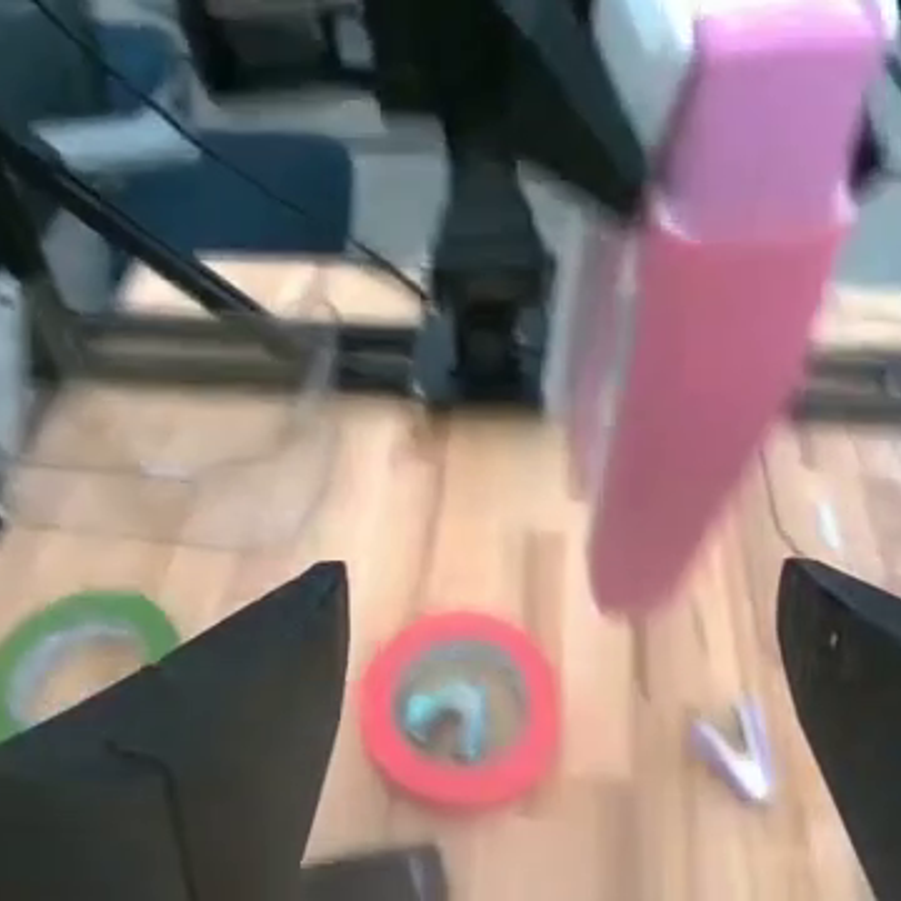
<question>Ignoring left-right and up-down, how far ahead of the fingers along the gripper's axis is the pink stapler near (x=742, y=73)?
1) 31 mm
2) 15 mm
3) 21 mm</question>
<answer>1) 31 mm</answer>
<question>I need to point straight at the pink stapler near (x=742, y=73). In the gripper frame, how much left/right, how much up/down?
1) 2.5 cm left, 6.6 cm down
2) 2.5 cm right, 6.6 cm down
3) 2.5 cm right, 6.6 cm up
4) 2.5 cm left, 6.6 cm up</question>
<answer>3) 2.5 cm right, 6.6 cm up</answer>
